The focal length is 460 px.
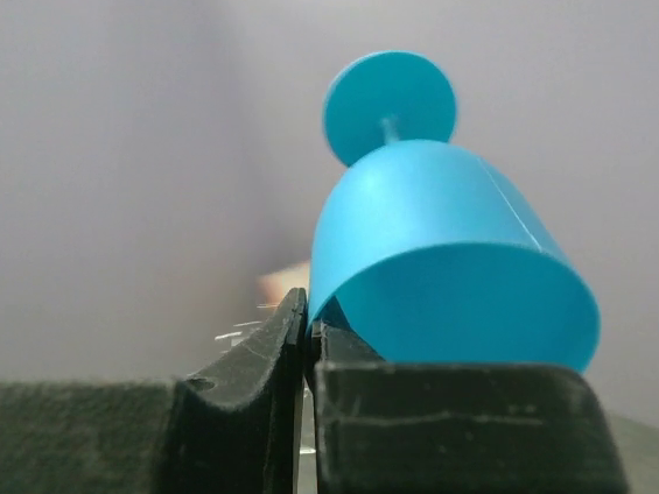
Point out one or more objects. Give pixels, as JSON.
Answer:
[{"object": "glass", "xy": [450, 260]}]

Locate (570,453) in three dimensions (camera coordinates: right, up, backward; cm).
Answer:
(1.6, -1.4, -3.1)

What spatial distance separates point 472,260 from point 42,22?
0.806 metres

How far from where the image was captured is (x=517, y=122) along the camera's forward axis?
0.591 meters

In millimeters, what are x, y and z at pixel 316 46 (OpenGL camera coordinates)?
(-20, 305, -692)

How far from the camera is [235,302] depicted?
1.093 m

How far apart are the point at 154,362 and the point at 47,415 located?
98.7cm

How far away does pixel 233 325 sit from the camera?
1098mm

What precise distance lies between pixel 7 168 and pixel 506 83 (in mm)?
722

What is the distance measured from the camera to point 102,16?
2.526 feet

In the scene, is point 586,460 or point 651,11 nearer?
point 586,460

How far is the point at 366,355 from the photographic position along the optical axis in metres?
0.091

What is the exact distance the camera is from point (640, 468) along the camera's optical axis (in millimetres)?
621

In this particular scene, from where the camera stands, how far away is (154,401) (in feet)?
0.108

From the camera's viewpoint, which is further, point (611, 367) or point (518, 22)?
point (611, 367)

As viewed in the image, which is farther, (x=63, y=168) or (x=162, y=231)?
(x=162, y=231)

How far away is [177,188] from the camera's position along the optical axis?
0.932m

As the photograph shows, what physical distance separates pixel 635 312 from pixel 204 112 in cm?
83.7
